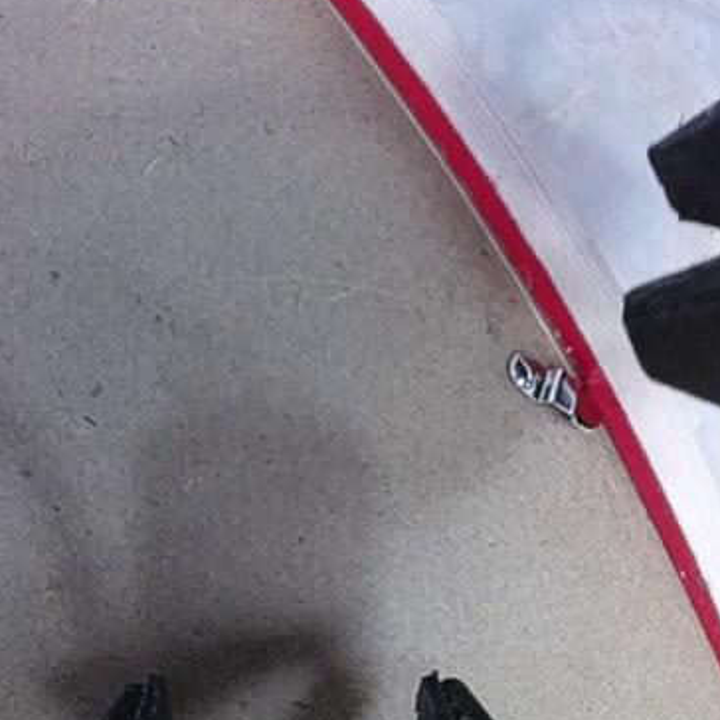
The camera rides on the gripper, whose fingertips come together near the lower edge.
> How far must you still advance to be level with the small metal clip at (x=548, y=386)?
About 0.053 m along the axis.
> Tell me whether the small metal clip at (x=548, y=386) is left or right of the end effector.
Right for the small metal clip at (x=548, y=386).
